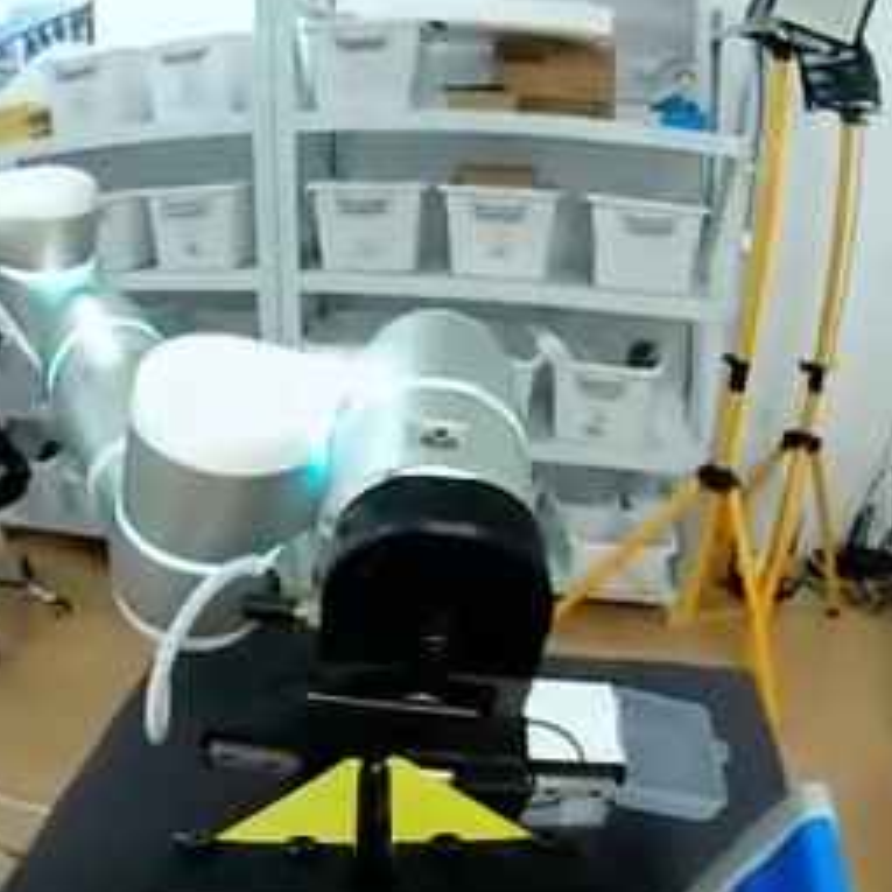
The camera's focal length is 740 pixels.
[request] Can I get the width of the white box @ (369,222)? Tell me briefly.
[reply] Roughly 24 cm.
